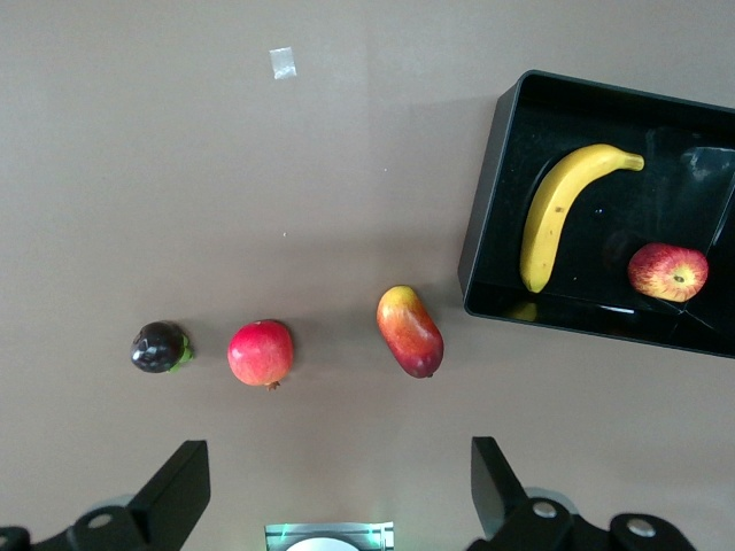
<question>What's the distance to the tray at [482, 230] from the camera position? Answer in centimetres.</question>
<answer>Roughly 43.9 cm.</answer>
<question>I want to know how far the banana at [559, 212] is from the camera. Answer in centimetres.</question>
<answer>Roughly 49.3 cm.</answer>
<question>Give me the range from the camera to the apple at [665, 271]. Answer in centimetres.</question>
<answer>Roughly 48.9 cm.</answer>
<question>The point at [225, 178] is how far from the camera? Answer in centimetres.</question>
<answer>Roughly 52.0 cm.</answer>
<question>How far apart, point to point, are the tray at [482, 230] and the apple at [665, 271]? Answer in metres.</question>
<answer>Roughly 0.225 m.</answer>
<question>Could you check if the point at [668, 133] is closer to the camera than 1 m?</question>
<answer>Yes.</answer>
